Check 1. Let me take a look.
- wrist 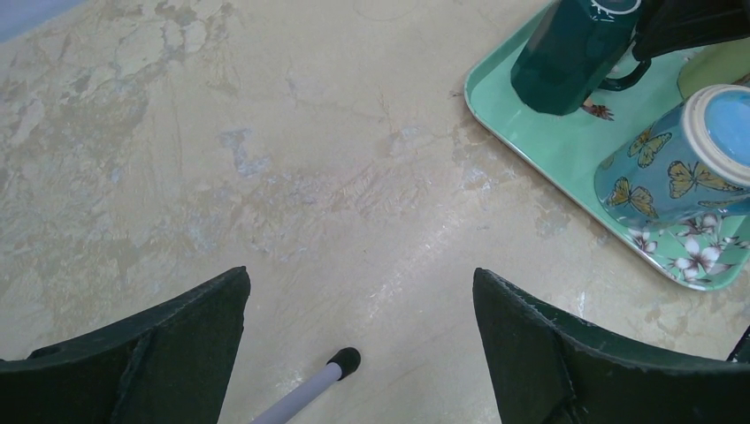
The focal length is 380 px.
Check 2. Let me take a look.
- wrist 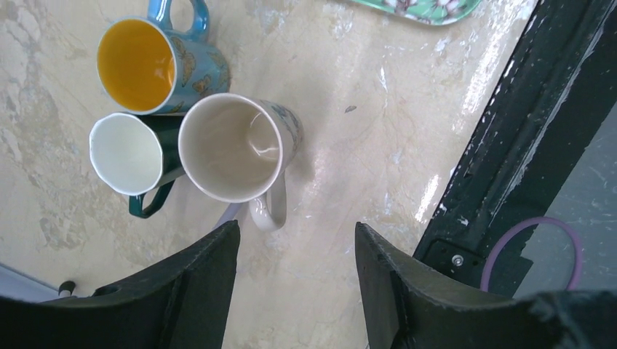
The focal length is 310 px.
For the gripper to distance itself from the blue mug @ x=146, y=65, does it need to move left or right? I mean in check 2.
right

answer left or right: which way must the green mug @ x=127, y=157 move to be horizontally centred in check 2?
right

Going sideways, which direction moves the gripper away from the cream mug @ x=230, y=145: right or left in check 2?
right

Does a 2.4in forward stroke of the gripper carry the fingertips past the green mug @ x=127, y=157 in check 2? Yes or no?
no

